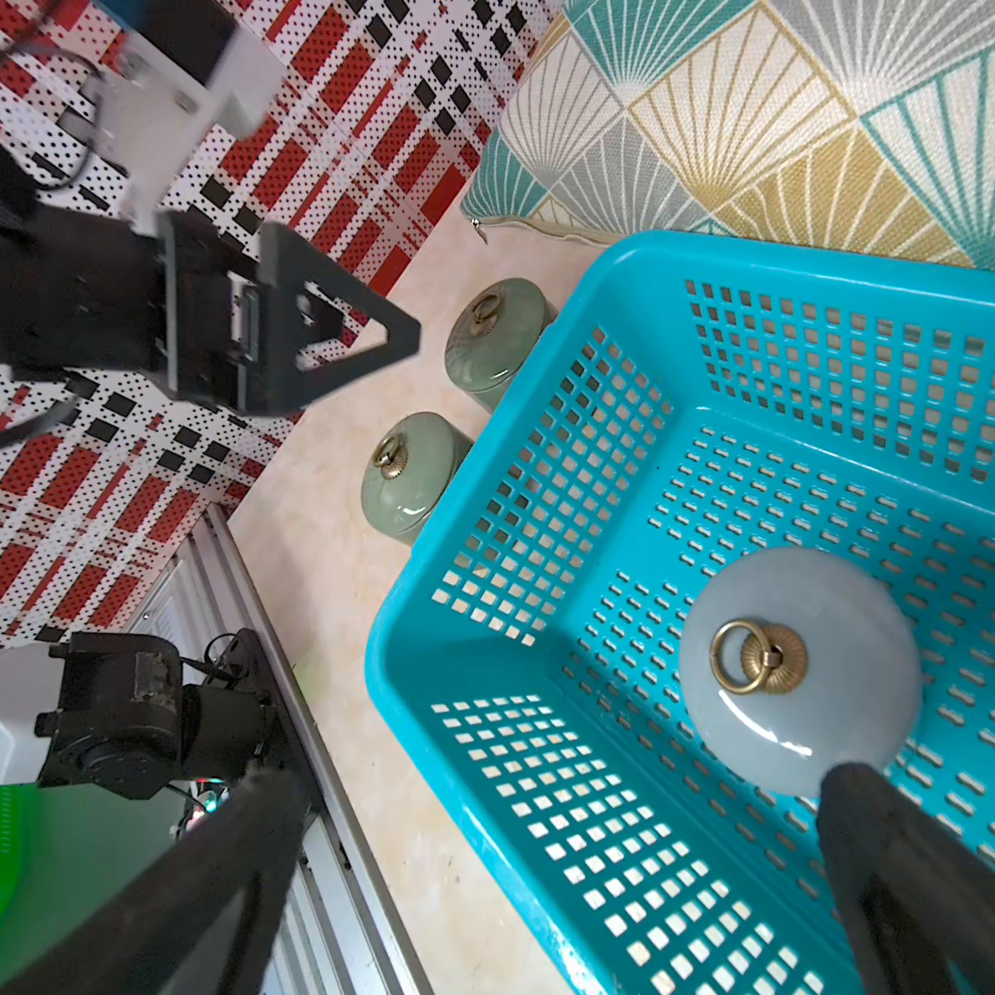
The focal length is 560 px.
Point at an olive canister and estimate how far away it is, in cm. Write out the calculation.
Pixel: (500, 325)
Endpoints: (459, 388), (530, 282)
Size in pixels = sqrt((530 - 459)^2 + (388 - 282)^2) = 128 px
Physical size: about 7.9 cm
Distance = focal length * physical size / size in pixels = 560 * 7.9 / 128 = 34.6 cm
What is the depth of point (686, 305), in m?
0.30
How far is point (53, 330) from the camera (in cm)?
20.3
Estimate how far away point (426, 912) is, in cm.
33.7
